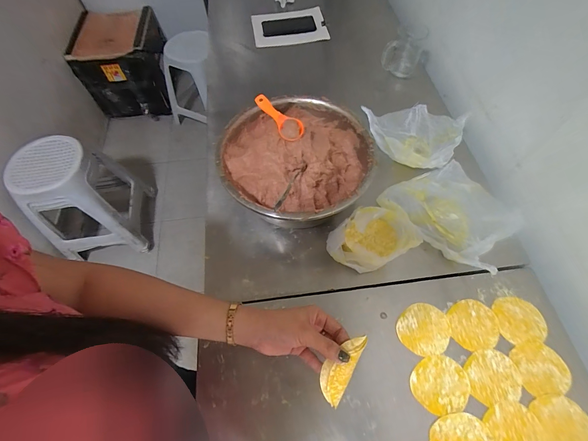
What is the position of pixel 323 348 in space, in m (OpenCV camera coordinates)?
(0.034, 0.146, 0.341)

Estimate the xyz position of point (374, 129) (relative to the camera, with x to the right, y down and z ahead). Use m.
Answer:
(0.183, -0.209, 0.684)

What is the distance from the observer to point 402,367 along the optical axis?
1.538ft

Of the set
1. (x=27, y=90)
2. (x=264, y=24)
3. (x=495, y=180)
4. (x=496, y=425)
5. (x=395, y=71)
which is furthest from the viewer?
(x=27, y=90)

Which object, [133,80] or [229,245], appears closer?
[229,245]

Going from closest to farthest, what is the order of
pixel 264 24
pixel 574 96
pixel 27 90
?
1. pixel 574 96
2. pixel 264 24
3. pixel 27 90

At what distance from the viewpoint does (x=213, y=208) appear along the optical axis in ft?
2.042

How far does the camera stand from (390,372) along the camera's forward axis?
18.35 inches

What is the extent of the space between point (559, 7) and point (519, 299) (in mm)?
538

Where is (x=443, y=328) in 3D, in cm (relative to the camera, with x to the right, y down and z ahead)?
(24.9, 17.9, 49.8)

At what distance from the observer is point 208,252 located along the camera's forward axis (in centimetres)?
57.8

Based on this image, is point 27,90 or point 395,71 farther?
point 27,90

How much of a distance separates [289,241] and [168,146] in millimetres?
1378

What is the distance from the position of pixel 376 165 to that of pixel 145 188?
4.376 feet

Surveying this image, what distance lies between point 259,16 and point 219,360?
95.5 cm

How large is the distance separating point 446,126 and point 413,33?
25.2 centimetres

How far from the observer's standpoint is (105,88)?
1.636 meters

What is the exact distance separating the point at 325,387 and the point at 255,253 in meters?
0.289

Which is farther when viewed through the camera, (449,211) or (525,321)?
(449,211)

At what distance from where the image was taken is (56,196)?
3.589 ft

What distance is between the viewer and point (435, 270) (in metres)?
0.551

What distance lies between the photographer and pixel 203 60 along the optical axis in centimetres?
136.3

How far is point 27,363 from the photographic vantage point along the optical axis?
7.49 inches
